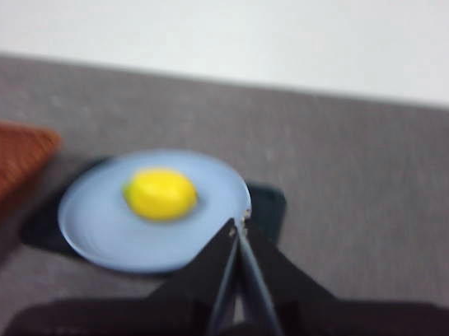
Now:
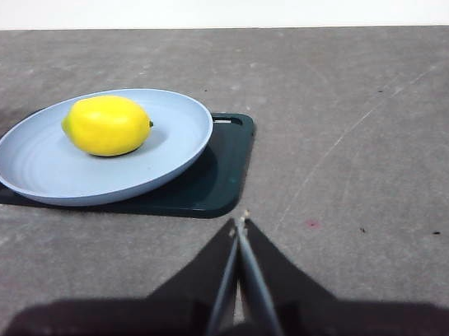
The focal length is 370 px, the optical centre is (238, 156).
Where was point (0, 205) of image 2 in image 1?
[61, 257]
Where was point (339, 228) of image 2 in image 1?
hidden
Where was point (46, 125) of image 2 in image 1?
[104, 182]
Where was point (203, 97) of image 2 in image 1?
[240, 162]
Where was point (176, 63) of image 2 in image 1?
[217, 120]
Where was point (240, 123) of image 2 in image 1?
[273, 198]
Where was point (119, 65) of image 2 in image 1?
[166, 115]
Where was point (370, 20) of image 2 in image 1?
[401, 93]
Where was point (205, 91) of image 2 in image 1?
[242, 155]
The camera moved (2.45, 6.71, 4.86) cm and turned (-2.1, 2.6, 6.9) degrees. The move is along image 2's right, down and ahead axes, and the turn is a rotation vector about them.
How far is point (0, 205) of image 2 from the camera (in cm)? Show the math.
Match in image 1: (61, 257)
Lens distortion: small
With the camera's turn undone = (61, 257) rotated by (2.1, -2.6, -6.9) degrees = (55, 266)
Parallax in y = 266 - 205 = 61 px
Pixels from centre = 266 - 156 = 110 px
Depth = (focal length * move down - pixels from centre * move ahead) / parallax = (370 * 6.71 - 110 * 4.86) / 61 = (2482.7 - 534.6) / 61 = 1948.1 / 61 = 31.9 cm
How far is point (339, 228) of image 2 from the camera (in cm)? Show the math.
Match in image 1: hidden, so can't triangulate
Depth: about 28.3 cm
